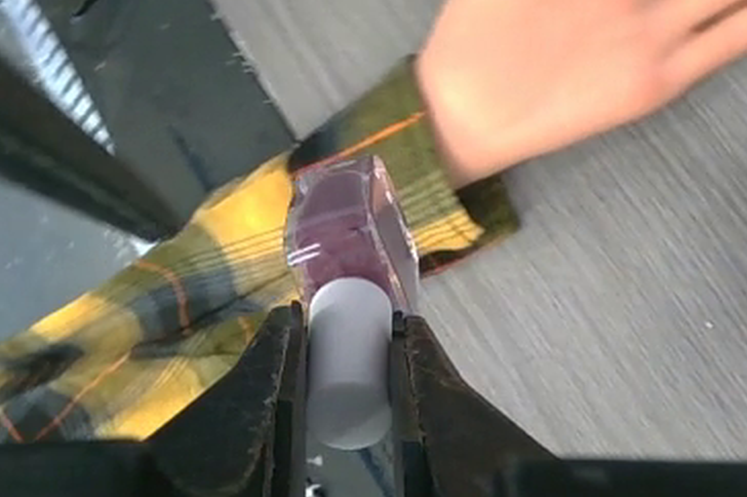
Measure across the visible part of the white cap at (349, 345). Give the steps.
Actual span: about 3.1 cm
Edges: (349, 278), (349, 448)
Span in pixels = 448 - 278 = 170 px
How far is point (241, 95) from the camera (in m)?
0.383
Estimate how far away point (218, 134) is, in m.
0.393
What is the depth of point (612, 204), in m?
0.295
